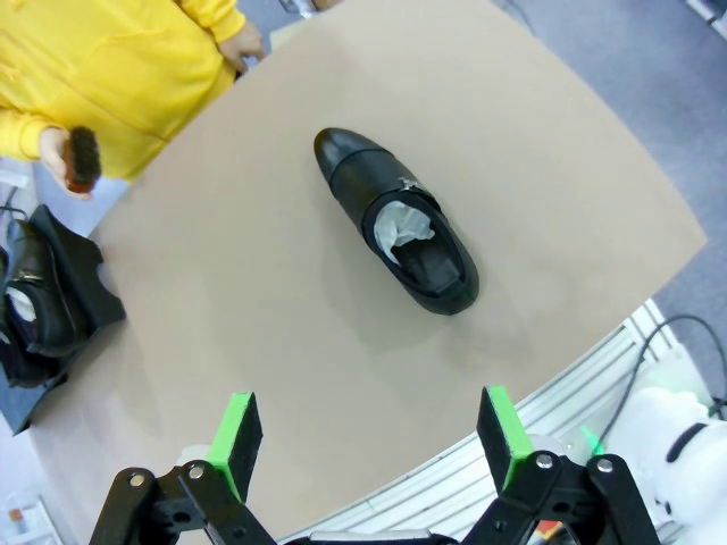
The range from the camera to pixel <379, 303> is 478 millimetres.
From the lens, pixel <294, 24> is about 1522 millimetres away.
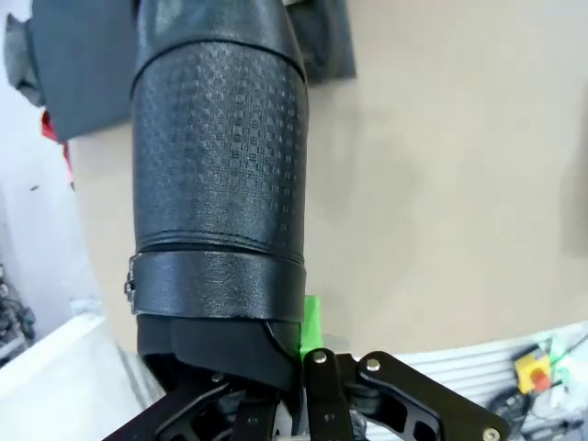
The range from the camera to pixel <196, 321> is 92 millimetres.
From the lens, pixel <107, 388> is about 1446 millimetres away.
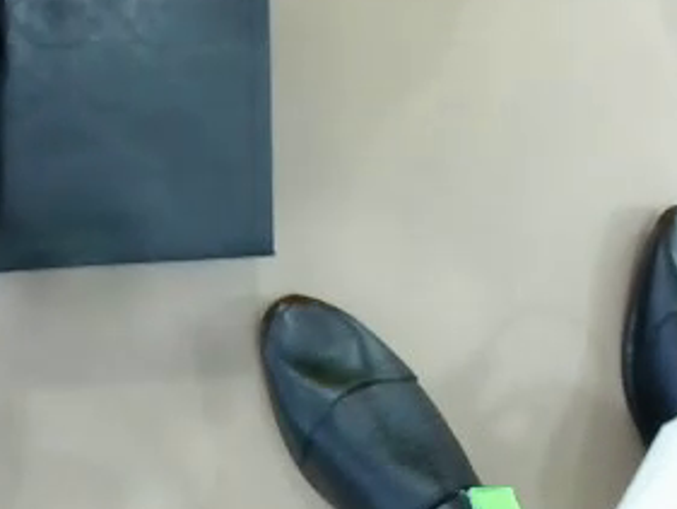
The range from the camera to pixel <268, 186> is 447 millimetres.
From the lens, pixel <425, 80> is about 557 millimetres away.
